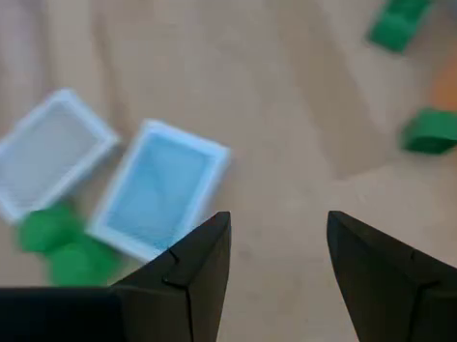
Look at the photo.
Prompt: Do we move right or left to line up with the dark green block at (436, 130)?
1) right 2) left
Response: 1

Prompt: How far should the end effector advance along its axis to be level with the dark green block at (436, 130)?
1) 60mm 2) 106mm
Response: 2

